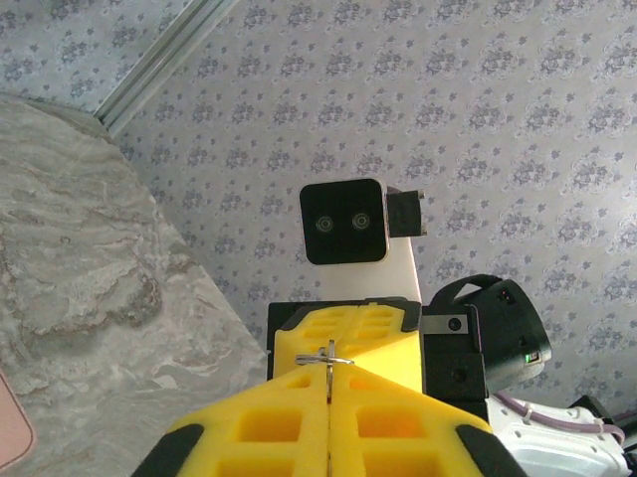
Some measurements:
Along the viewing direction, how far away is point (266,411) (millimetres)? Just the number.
70
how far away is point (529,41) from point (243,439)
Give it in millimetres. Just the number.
731
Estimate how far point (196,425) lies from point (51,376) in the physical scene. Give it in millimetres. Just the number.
446
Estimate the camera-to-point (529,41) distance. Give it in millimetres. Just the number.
612
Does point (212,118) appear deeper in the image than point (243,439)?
yes
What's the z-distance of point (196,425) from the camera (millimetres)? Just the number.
63
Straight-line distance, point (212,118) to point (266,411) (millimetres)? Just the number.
778
